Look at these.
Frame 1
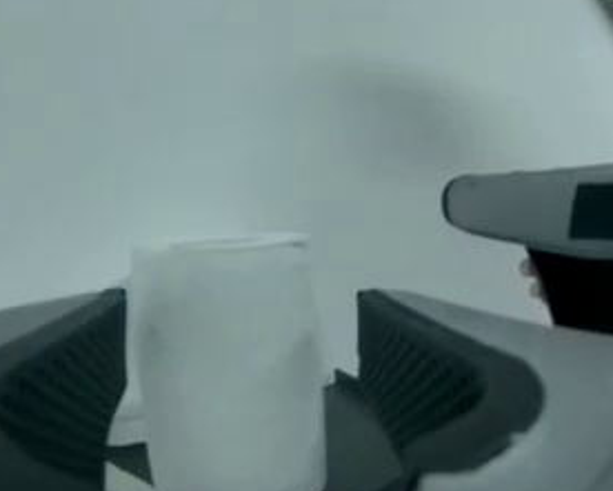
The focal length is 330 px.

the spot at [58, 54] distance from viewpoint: 5 in.
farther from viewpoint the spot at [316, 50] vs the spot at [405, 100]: The spot at [405, 100].
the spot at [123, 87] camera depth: 6 in.
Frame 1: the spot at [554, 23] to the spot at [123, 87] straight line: 38 in.
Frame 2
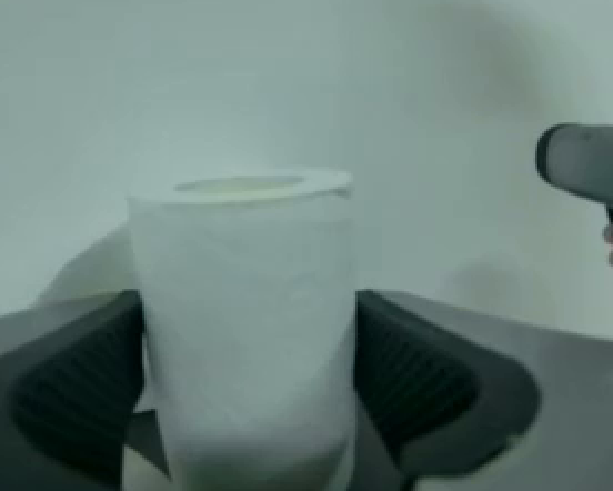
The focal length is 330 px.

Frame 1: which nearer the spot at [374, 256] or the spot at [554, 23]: The spot at [374, 256].
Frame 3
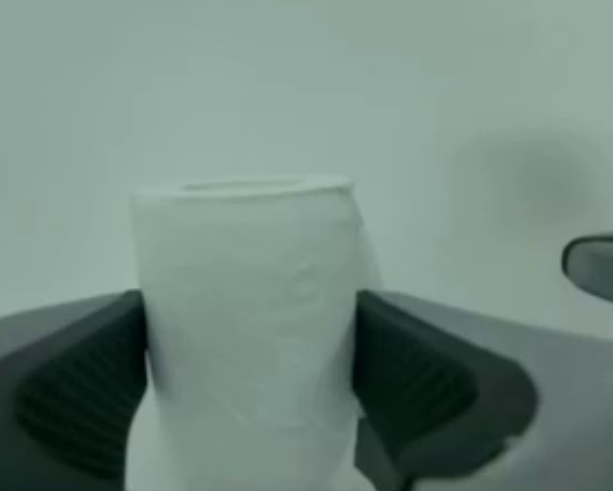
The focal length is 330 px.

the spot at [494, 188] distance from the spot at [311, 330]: 10 in.
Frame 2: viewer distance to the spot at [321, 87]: 6 in.
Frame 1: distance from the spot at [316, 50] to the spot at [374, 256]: 6 in.
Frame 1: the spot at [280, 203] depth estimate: 8 in.
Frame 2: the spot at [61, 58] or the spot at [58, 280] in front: The spot at [61, 58].
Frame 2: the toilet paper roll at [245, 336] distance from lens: 3 in.
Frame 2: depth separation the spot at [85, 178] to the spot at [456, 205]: 4 in.
